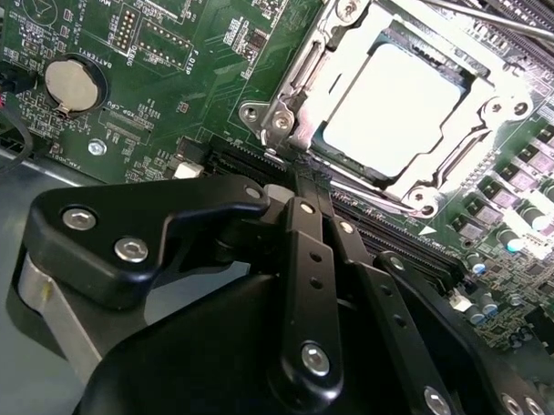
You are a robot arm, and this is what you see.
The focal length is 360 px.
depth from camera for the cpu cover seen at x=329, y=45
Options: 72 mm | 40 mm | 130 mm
130 mm
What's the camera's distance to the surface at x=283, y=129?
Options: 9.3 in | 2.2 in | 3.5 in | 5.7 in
5.7 in
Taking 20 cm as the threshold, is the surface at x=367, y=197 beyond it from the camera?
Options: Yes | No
No
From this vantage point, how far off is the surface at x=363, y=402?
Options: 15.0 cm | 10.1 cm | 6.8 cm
6.8 cm
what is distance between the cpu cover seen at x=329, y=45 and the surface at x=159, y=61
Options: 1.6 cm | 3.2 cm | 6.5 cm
6.5 cm
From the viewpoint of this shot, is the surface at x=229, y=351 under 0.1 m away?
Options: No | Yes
Yes
